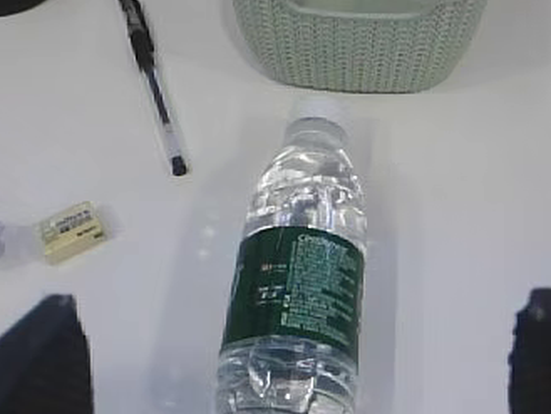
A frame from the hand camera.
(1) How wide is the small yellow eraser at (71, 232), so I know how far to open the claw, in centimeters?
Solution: My estimate is 3.0 cm.
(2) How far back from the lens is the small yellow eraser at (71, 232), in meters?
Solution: The depth is 0.425 m.
